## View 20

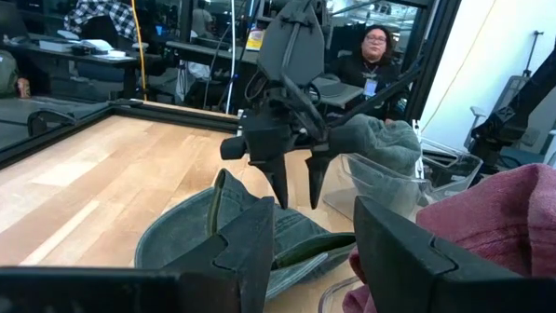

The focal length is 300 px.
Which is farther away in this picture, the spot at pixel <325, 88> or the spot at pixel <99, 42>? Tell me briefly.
The spot at pixel <99, 42> is further.
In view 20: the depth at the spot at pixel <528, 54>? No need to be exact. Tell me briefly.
Approximately 10 ft.
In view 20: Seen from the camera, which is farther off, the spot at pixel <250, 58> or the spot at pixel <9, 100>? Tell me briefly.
That would be the spot at pixel <9, 100>.
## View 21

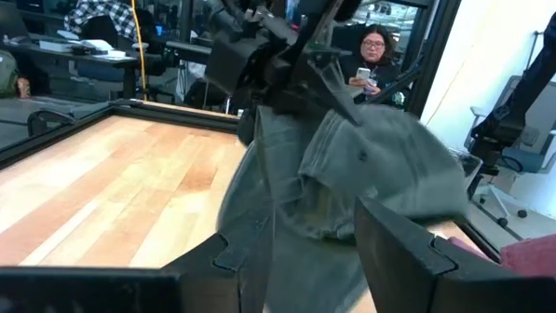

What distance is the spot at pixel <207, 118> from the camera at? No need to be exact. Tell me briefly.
Looks like 3 ft.
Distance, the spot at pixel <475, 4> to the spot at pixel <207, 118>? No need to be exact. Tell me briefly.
12 ft or so.
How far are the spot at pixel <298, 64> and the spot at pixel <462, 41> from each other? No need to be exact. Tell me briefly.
Around 12 ft, point to point.
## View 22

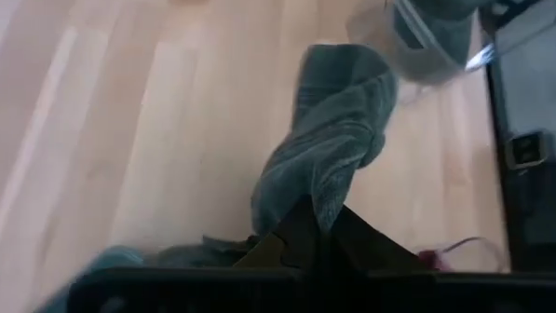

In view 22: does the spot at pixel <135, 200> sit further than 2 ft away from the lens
Nope
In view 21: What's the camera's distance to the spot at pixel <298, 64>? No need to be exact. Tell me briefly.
Around 1 ft.
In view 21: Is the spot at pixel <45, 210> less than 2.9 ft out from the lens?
Yep
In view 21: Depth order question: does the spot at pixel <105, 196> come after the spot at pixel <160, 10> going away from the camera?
Nope
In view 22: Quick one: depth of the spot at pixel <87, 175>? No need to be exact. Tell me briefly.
Close to 1 ft.
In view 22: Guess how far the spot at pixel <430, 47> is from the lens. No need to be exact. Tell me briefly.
I'd say 1 ft.
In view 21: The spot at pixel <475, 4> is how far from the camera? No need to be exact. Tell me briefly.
Roughly 10 ft.
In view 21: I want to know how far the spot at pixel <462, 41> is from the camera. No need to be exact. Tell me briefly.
11 ft or so.
